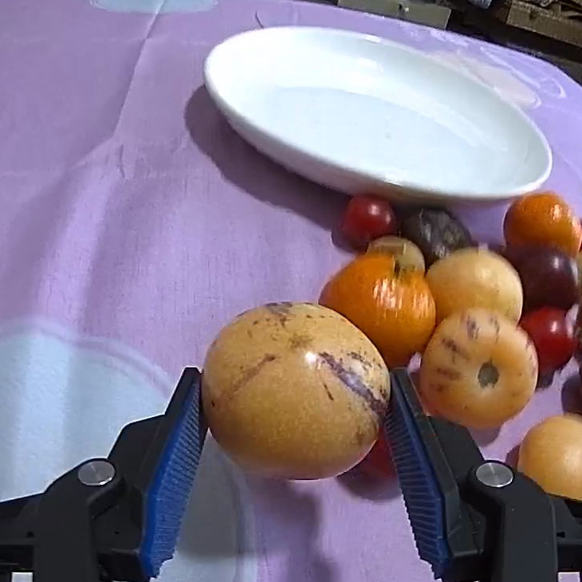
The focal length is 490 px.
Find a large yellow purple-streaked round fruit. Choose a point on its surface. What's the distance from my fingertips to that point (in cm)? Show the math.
Where the fingertips would meet: at (296, 383), depth ≈ 13.1 cm
Large yellow purple-streaked round fruit: at (295, 391), depth ≈ 9.8 cm
Ahead = object depth − fingertip depth = 9.8 − 13.1 = -3.3 cm
Right of the fingertips ≈ 0.0 cm
Down from the fingertips ≈ -0.7 cm
Straight-line distance = √(ahead² + right² + down²) = √((-3.3)² + 0.0² + (-0.7)²) = 3.4 cm
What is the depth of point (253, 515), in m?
0.143
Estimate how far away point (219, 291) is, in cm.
21.3
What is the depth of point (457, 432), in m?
0.088
